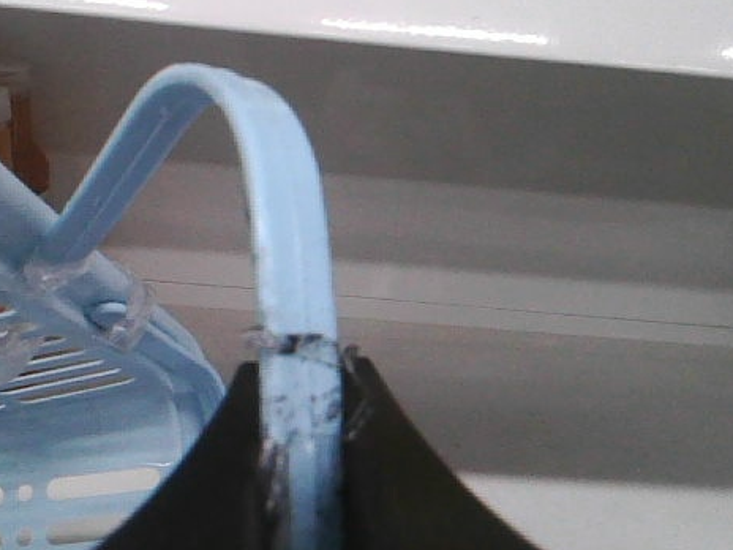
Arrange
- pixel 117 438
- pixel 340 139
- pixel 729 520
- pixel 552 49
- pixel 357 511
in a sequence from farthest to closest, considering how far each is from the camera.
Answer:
pixel 340 139
pixel 729 520
pixel 117 438
pixel 552 49
pixel 357 511

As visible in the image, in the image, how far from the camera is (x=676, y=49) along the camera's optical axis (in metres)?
0.259

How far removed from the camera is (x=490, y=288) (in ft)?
2.267

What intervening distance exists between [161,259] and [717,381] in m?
0.479

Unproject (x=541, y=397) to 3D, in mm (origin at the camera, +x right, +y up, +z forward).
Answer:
(129, -90, 605)

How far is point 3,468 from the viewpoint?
0.319 m

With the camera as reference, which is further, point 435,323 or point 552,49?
point 435,323

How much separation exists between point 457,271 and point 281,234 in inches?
23.19

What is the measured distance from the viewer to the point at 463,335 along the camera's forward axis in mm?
670

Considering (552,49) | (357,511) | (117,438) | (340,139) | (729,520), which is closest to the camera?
(357,511)

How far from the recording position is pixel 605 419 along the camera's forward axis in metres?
0.594

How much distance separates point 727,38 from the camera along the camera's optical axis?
261 mm

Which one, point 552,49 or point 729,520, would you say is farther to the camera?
point 729,520

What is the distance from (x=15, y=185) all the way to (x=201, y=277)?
1.658 ft

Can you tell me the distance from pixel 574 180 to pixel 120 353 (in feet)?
1.587

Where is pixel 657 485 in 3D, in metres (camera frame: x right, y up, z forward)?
(0.184, -0.133, 0.530)

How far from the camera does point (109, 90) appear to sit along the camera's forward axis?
0.542m

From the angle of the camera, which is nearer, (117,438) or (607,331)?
(117,438)

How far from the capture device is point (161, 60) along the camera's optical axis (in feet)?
1.700

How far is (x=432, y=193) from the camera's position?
2.132 ft

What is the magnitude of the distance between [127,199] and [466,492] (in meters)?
0.104

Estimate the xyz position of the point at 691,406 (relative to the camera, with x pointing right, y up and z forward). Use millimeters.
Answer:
(249, -100, 638)

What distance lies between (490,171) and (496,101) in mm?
58
